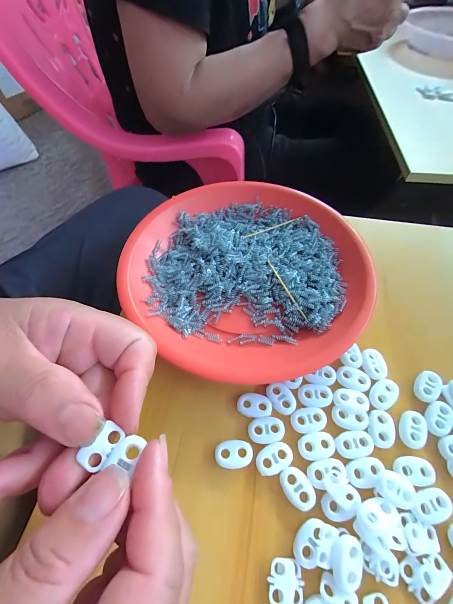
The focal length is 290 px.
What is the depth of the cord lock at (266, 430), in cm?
18.2
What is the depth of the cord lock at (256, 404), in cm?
19.0
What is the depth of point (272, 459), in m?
0.172
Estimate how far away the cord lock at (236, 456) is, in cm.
17.8
